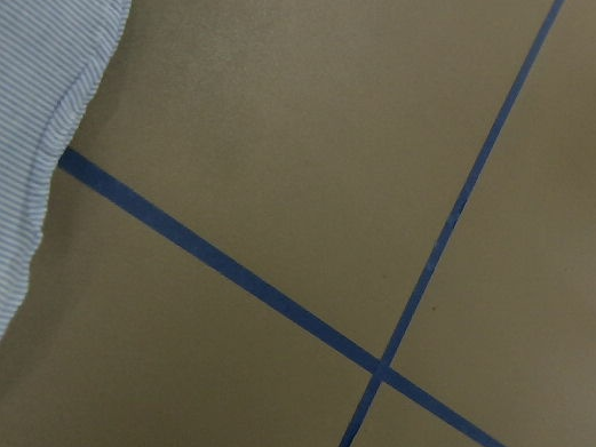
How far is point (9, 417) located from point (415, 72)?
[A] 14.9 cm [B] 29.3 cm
B
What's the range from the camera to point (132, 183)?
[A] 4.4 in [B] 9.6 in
B
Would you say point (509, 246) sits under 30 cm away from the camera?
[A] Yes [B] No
B
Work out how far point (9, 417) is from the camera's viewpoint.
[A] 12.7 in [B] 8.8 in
B
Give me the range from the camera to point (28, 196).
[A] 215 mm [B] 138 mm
A
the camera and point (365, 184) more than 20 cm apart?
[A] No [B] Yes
B
